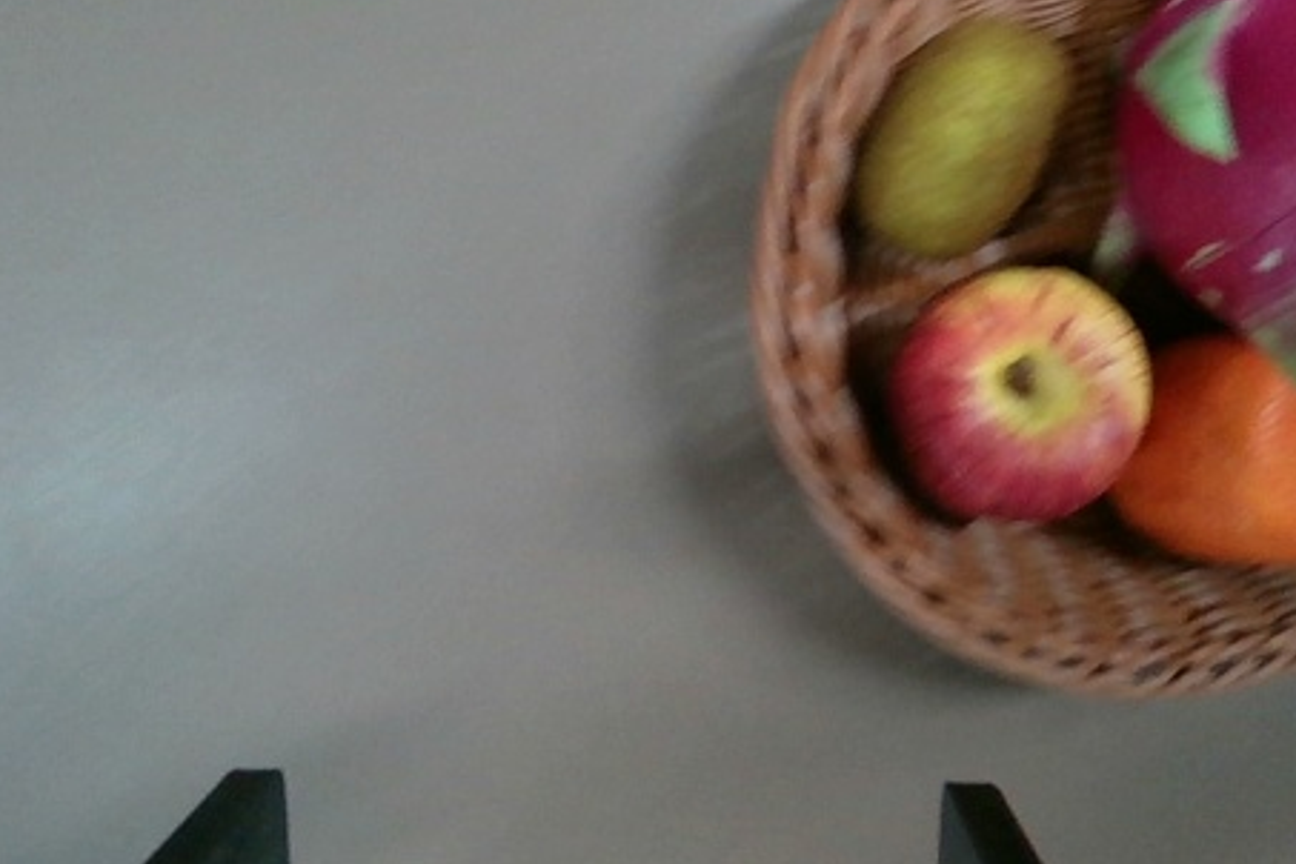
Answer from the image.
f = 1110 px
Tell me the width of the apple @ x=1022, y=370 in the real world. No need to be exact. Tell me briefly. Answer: The apple @ x=1022, y=370: about 7 cm.
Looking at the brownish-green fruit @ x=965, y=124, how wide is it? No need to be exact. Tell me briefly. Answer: roughly 5 cm
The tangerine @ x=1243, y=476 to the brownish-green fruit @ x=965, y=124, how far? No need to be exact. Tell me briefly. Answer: 12 cm or so.
